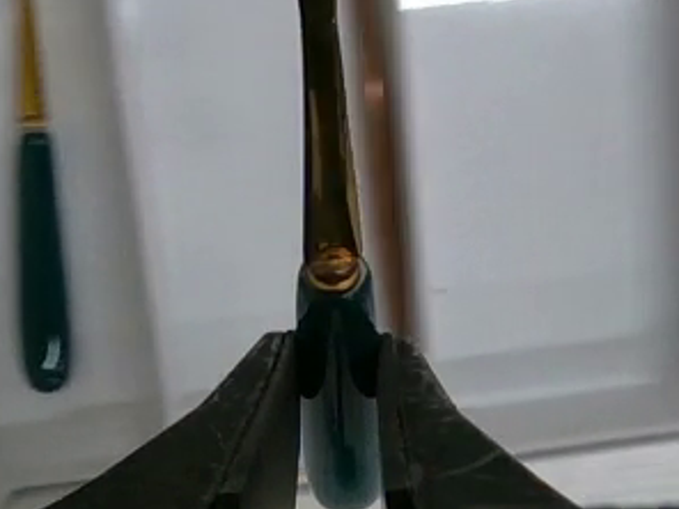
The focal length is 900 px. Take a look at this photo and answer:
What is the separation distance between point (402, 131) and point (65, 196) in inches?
4.32

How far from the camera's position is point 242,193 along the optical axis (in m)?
0.293

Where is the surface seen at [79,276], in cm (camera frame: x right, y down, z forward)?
(-8.4, 0.7, 29.2)

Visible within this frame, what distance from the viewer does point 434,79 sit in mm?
293

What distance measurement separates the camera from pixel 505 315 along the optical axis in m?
0.312

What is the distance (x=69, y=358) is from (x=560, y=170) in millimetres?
174

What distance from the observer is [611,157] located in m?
0.304

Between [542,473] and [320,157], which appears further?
[542,473]

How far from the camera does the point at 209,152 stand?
29.0cm

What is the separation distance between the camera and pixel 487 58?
293 millimetres

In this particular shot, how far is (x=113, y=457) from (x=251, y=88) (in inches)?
5.19

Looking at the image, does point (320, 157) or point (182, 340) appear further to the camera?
point (182, 340)

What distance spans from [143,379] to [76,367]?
2.2 cm

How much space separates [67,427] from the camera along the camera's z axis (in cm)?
30.2

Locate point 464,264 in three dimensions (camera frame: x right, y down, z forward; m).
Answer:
(0.043, 0.004, 0.306)

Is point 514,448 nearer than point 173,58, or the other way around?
point 173,58

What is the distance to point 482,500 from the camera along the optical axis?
80 mm
